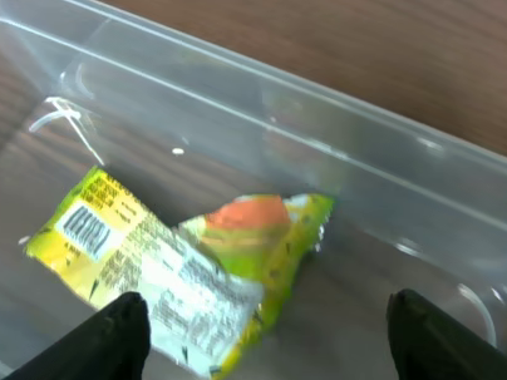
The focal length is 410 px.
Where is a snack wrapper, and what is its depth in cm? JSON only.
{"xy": [210, 270], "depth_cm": 18.3}
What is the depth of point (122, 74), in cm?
18.7
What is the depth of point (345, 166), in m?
0.169
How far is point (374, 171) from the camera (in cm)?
16.1
